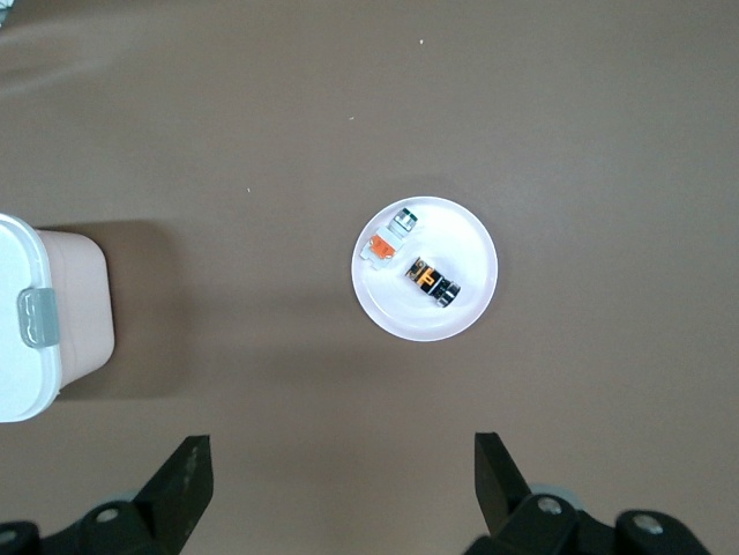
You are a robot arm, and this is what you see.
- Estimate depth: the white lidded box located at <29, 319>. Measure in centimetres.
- 48.2 cm
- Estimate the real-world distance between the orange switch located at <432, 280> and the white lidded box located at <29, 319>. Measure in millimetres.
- 454 mm
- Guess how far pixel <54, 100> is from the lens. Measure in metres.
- 0.623 m
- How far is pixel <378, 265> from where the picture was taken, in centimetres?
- 57.4 cm
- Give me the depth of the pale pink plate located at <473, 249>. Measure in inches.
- 22.4 in
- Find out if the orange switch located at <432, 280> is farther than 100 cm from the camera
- No
